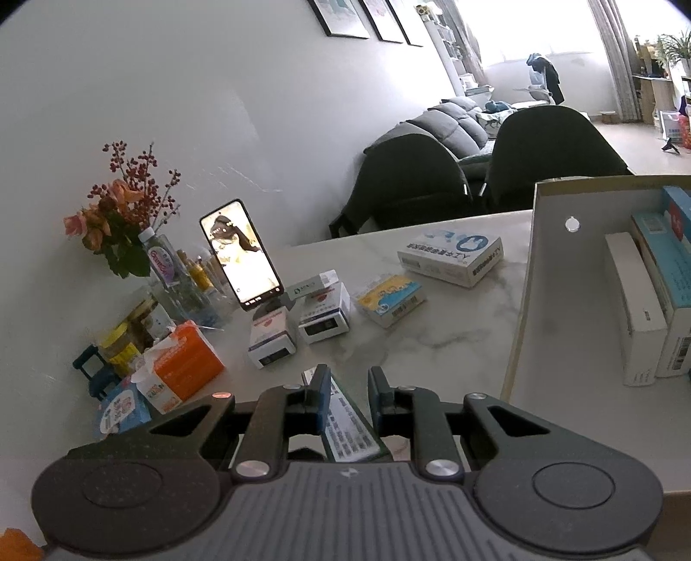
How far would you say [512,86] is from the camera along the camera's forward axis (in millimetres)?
3305

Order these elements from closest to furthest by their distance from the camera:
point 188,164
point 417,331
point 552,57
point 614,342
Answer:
point 614,342 < point 417,331 < point 188,164 < point 552,57

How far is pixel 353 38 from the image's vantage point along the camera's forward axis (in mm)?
1410

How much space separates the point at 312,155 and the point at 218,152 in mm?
426

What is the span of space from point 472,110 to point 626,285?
9.806ft

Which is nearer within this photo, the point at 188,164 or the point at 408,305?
the point at 408,305

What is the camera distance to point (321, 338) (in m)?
0.408

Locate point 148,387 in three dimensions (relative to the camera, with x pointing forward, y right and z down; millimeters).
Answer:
(385, -286, 127)

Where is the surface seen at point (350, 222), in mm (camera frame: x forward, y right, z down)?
(1240, 7, -293)

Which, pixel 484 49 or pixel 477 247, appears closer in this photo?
pixel 477 247

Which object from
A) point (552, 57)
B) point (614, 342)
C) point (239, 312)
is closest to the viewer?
point (614, 342)

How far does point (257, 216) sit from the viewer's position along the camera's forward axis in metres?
0.939

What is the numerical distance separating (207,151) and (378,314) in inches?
29.00

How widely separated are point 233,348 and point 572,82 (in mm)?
4842

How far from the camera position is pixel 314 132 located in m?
1.157

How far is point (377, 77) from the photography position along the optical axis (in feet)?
5.248

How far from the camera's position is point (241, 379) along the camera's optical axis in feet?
1.359

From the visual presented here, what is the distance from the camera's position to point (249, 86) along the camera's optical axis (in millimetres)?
889

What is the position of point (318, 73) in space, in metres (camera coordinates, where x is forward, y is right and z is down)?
(1.171, -0.136, -0.990)

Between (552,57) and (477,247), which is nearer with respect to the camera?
(477,247)

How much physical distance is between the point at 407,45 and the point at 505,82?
2.283 meters

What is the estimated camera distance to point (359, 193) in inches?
47.69

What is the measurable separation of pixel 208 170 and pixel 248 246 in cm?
49.2
